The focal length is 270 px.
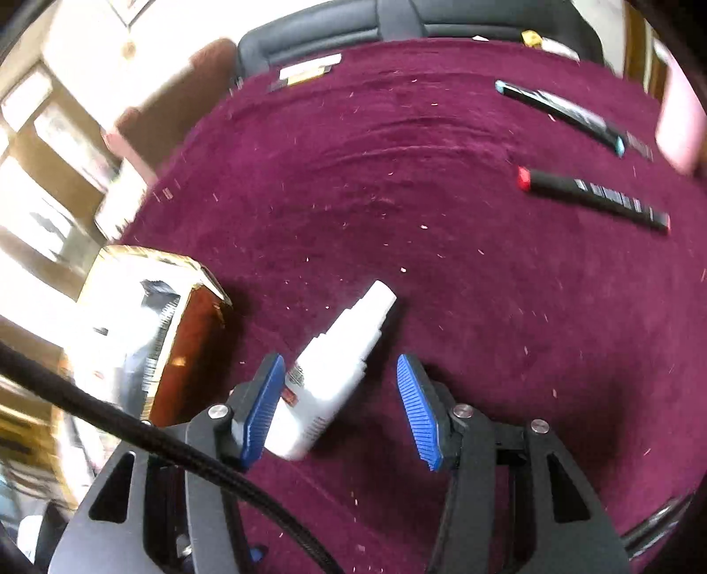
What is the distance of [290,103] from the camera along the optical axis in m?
0.302

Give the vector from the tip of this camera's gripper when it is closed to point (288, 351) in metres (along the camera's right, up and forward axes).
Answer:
(-0.031, 0.001, 0.024)

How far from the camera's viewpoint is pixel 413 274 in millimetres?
146

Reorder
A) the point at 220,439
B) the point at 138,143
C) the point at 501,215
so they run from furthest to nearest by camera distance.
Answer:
the point at 138,143, the point at 501,215, the point at 220,439

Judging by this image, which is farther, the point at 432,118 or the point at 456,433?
the point at 432,118

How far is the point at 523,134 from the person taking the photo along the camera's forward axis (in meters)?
0.160

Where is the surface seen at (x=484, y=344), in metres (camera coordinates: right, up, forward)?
(0.071, -0.026, 0.118)

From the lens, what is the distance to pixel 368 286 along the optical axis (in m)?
0.153

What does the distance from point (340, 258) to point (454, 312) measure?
75 millimetres

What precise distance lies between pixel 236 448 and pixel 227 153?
34.0cm

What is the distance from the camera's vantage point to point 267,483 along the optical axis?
12.1cm

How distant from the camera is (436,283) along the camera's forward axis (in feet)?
0.458

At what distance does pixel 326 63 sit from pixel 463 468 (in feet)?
1.705

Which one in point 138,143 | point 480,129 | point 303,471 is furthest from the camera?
point 138,143

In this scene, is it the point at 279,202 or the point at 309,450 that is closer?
the point at 309,450

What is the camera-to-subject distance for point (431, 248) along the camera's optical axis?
0.149 m

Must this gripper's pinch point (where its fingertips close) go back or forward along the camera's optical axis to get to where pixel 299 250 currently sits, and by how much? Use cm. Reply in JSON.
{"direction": "forward", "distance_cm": 5.2}

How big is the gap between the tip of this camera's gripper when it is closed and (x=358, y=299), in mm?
39

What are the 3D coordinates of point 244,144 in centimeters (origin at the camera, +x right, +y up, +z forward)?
(-12.0, 18.3, 29.0)

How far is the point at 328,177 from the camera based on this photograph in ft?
0.671

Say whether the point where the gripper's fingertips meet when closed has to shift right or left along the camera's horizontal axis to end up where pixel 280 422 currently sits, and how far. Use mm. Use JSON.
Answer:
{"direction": "left", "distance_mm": 28}

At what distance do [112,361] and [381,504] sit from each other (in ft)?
0.733

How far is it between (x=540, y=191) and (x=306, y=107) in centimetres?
27.8

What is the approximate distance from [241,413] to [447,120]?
0.254m

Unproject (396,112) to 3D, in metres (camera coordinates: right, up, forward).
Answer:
(0.054, 0.171, 0.217)

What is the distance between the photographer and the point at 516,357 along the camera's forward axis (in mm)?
109
